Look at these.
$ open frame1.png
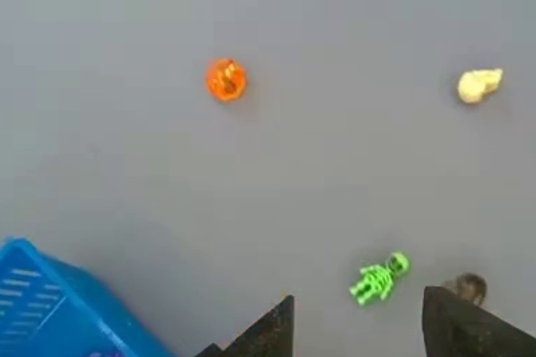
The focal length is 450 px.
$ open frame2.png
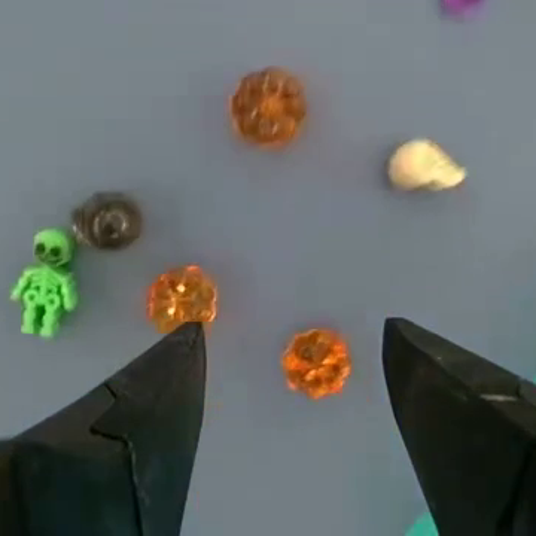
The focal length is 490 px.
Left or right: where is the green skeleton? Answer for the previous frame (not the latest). Right.
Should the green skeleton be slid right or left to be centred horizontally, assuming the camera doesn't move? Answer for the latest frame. Right.
